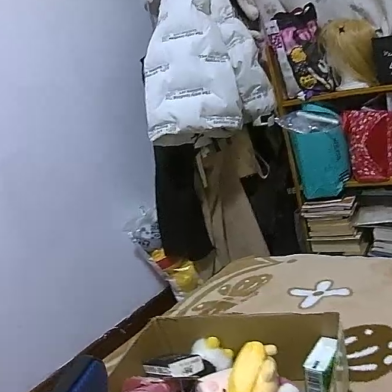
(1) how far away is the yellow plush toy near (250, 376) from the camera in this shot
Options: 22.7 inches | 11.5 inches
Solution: 11.5 inches
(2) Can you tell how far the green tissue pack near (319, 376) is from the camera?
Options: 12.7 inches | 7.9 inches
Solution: 12.7 inches
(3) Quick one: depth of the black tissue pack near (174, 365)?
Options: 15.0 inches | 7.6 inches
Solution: 15.0 inches
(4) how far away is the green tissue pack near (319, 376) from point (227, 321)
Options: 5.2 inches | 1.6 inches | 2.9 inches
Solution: 5.2 inches
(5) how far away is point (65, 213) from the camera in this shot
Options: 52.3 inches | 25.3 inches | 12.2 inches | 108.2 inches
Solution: 52.3 inches
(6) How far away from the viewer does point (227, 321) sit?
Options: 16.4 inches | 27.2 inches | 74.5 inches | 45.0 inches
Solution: 16.4 inches
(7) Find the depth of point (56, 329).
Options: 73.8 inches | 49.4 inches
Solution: 49.4 inches
